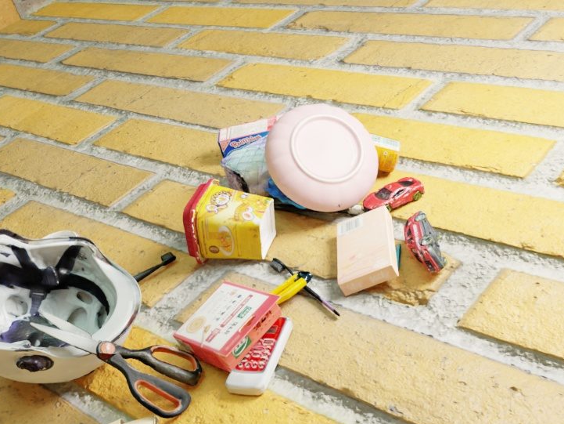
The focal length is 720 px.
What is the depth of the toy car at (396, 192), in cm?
117.2
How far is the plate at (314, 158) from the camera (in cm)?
116.5
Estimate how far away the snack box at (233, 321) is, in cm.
97.0
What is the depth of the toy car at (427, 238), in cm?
103.9
